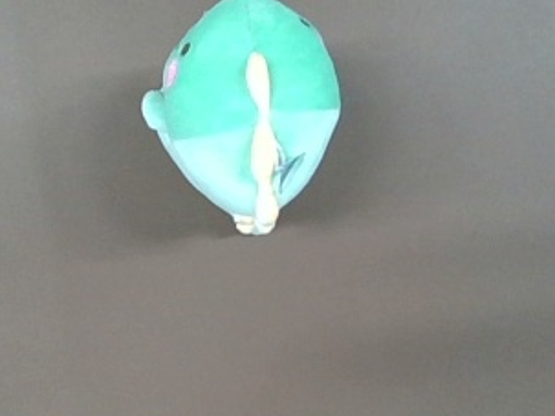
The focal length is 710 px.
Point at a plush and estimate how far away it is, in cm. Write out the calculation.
Pixel: (242, 112)
Edge pixels: (185, 175), (322, 38)
Apparent span = sqrt((322 - 185)^2 + (175 - 38)^2) = 194 px
Actual span ≈ 11.3 cm
Depth = focal length * actual span / apparent span = 710 * 11.3 / 194 = 41.4 cm
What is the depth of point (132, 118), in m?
0.562
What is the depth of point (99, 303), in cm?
59.1
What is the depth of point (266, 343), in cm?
59.8
